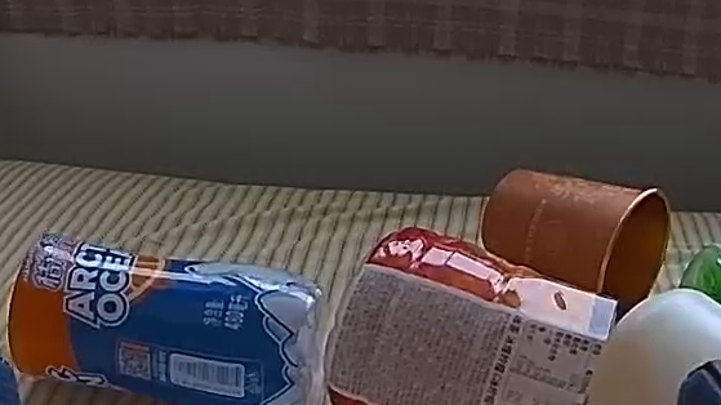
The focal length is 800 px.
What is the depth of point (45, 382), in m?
0.32
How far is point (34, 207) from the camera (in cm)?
46.3
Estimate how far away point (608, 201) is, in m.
0.37
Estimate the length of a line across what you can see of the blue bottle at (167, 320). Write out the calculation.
Real size ≈ 5.7 cm
Edges: (155, 399), (177, 259)
Size in the image = √((177 − 155)² + (399 − 259)²) = 142 px
